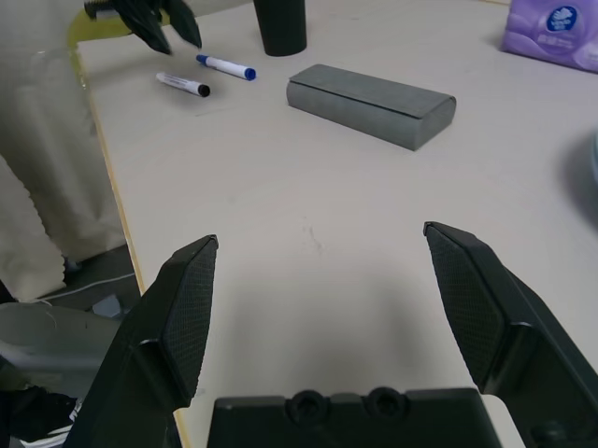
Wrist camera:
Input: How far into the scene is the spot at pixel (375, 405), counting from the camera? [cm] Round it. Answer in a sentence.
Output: The distance from the camera to the spot at pixel (375, 405) is 6 cm.
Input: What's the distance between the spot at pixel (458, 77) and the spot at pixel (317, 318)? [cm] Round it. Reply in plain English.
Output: Straight-line distance, the spot at pixel (458, 77) to the spot at pixel (317, 318): 33 cm.
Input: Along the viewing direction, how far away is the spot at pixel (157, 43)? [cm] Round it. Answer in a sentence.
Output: In this image, the depth of the spot at pixel (157, 43) is roughly 35 cm.
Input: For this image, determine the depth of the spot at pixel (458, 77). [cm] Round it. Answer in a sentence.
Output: The distance from the camera to the spot at pixel (458, 77) is 39 cm.
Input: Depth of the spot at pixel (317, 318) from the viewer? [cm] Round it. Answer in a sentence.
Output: The spot at pixel (317, 318) lies at roughly 20 cm from the camera.
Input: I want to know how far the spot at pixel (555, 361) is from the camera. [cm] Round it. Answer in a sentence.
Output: The range from the camera to the spot at pixel (555, 361) is 7 cm.
